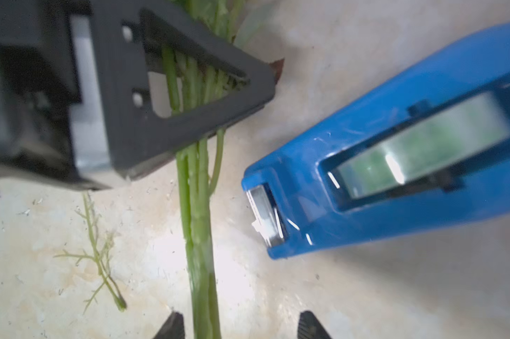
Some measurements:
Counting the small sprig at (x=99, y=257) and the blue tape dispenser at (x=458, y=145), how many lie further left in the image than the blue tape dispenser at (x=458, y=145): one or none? one
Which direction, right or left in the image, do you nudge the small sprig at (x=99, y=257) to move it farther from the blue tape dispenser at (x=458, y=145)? left
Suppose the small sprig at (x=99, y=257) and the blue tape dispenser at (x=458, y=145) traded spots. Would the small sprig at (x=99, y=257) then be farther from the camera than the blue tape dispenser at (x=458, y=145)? no
